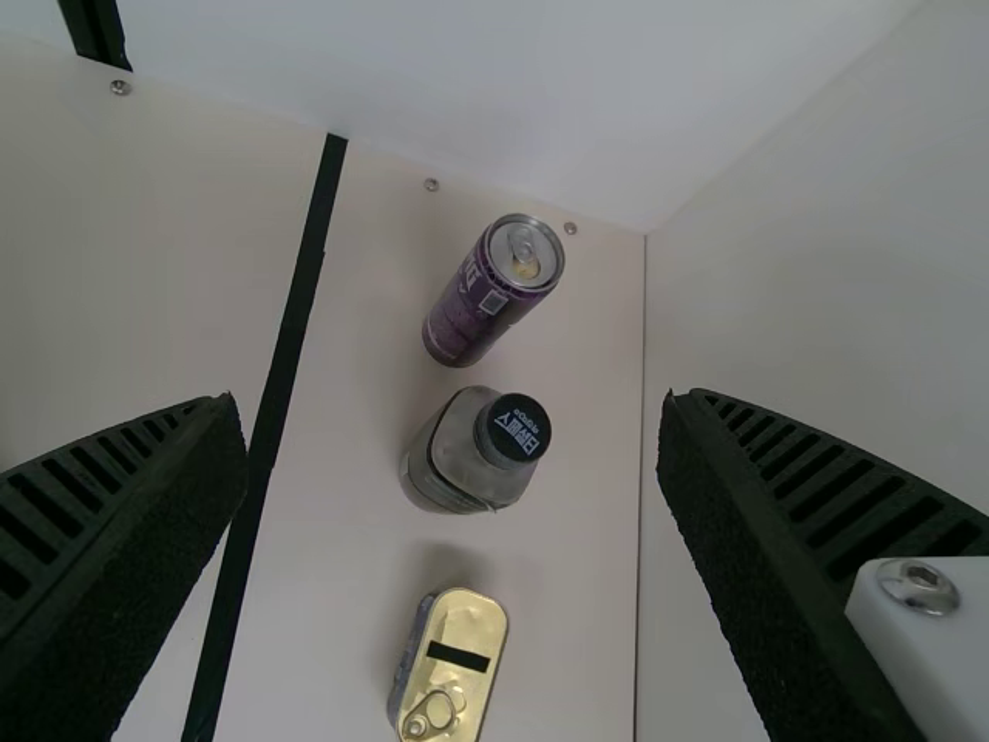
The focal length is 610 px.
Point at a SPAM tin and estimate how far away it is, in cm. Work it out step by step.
Position in the image: (447, 665)
Endpoints: (403, 657), (491, 680)
Size in pixels = √((491 − 403)² + (680 − 657)²) = 91 px
Actual size ≈ 6.0 cm
Depth = focal length × actual size ÷ size in pixels = 610 × 6.0 ÷ 91 = 40.2 cm
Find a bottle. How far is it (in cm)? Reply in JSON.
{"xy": [472, 450], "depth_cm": 33.8}
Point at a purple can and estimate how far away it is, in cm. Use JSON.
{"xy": [490, 288], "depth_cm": 37.7}
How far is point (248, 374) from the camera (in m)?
0.442
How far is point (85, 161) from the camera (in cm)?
44.7
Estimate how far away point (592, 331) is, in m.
0.561
